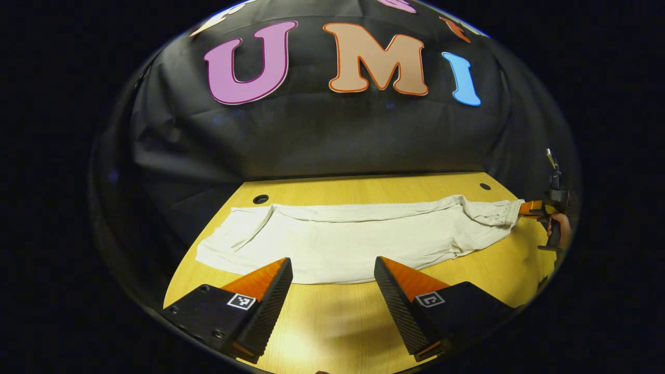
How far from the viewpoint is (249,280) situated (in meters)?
0.081
